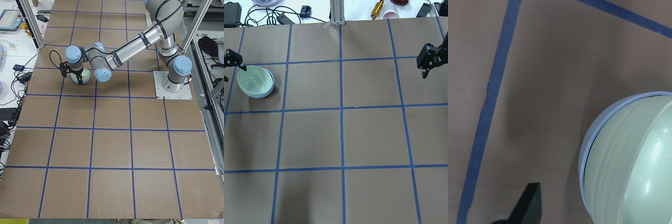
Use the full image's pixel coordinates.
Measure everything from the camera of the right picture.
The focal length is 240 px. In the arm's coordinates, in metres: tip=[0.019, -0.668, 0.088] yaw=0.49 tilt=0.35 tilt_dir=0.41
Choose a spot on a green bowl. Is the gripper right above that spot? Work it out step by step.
Green bowl: pixel (647, 163)
Where the gripper would land: (611, 187)
Gap right in the picture ≈ 0.074 m
Gap up in the picture ≈ -0.021 m (measured parallel to the ground, though from here the point appears above the landing spot)
Picture right, in the arm's axes = (cos(yaw), sin(yaw)) = (cos(0.49), sin(0.49)) = (0.882, 0.471)
Picture up, in the arm's axes = (-sin(yaw), cos(yaw)) = (-0.471, 0.882)
Move = gap right × picture right + gap up × picture up = 0.074 × (0.882, 0.471) + (-0.021) × (-0.471, 0.882) = (0.075, 0.016) m
Target = tip + move = (0.019, -0.668) + (0.075, 0.016) = (0.094, -0.652) m
Length of the move = √(0.075² + 0.016²) = 0.077 m
Lined up (within 0.02 m)? 0.077 ≥ 0.02, so no
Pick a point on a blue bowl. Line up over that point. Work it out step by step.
Blue bowl: pixel (592, 141)
Where the gripper would land: (611, 187)
Gap right in the picture ≈ 0.000 m
Gap up in the picture ≈ 0.023 m
Picture right, in the arm's axes = (cos(yaw), sin(yaw)) = (cos(0.49), sin(0.49)) = (0.882, 0.471)
Picture up, in the arm's axes = (-sin(yaw), cos(yaw)) = (-0.471, 0.882)
Move = gap right × picture right + gap up × picture up = 0.000 × (0.882, 0.471) + 0.023 × (-0.471, 0.882) = (-0.011, 0.020) m
Target = tip + move = (0.019, -0.668) + (-0.011, 0.020) = (0.008, -0.648) m
Length of the move = √((-0.011)² + 0.020²) = 0.023 m
Lined up to begin with (within 0.02 m)? 0.023 ≥ 0.02, so no
